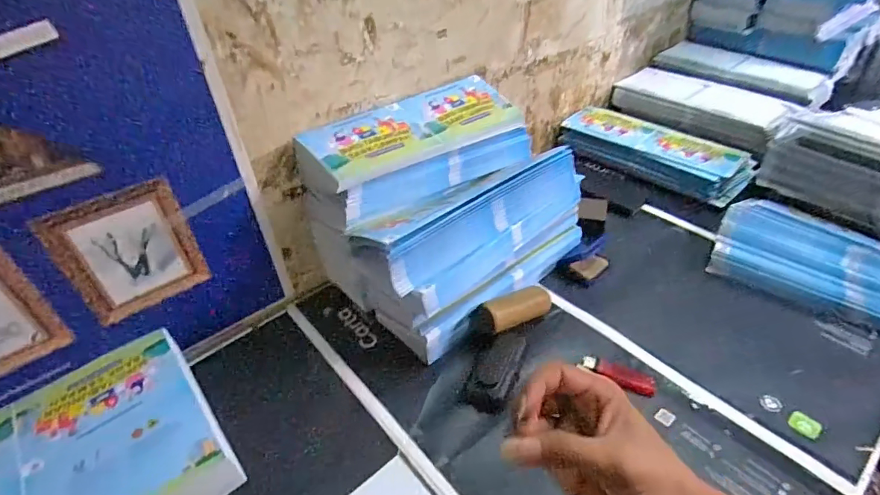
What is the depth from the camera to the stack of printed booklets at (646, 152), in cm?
84.8
